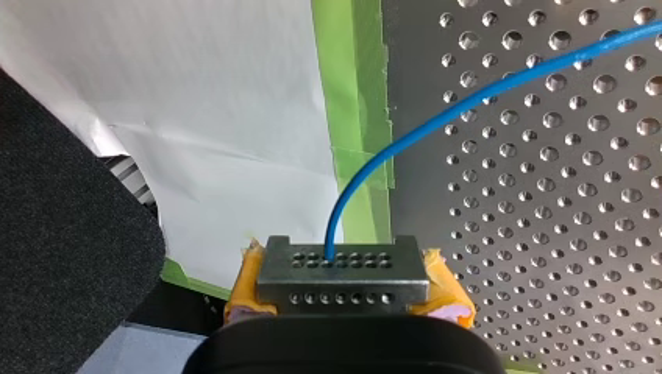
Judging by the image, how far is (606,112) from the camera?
0.715 ft

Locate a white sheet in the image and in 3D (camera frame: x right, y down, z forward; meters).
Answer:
[194,117], at (-0.113, -0.067, 0.382)

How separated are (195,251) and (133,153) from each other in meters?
0.12

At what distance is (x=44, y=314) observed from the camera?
0.45 metres

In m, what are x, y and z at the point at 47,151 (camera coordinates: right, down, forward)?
(-0.280, -0.047, 0.463)

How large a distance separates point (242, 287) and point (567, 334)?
0.933ft

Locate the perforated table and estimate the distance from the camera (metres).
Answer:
(547, 194), 0.259 metres

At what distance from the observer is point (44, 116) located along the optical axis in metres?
0.47

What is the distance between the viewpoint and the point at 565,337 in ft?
1.06

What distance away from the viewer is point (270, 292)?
110mm

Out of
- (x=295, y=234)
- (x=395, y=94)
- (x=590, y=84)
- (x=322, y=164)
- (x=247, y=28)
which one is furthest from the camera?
(x=295, y=234)

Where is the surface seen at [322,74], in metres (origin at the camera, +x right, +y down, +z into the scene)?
(-0.006, -0.075, 0.278)

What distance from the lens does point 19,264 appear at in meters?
0.43

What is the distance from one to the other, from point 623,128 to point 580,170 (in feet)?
0.10

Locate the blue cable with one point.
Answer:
(412,139)

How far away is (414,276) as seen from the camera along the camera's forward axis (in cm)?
11.1

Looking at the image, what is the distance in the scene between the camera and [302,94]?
0.30 meters

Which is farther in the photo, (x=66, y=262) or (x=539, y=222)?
(x=66, y=262)

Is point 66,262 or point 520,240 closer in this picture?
point 520,240

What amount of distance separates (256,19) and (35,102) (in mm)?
310
